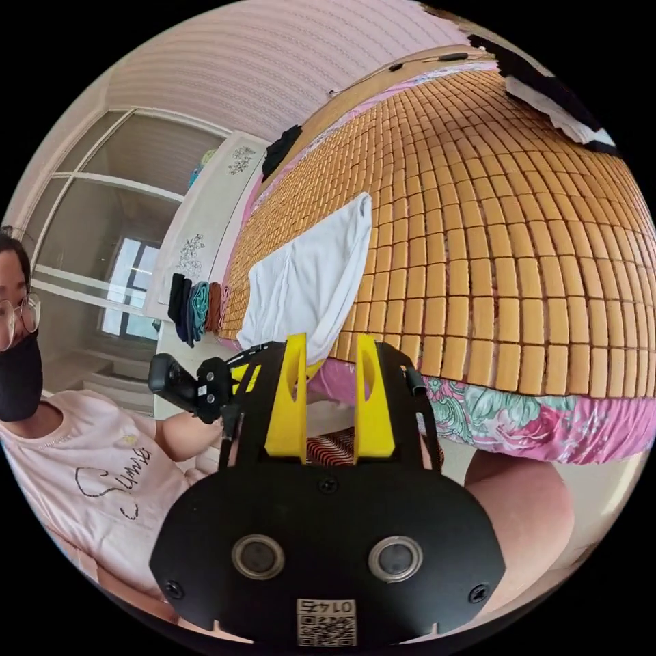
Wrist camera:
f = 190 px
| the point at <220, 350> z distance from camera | 1454 millimetres |
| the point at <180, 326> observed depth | 899 millimetres |
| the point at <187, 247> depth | 1123 millimetres |
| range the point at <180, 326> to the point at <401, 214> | 1168 millimetres |
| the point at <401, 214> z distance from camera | 239 millimetres |
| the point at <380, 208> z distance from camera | 270 millimetres |
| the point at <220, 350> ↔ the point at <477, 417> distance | 1687 millimetres |
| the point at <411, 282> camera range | 215 millimetres |
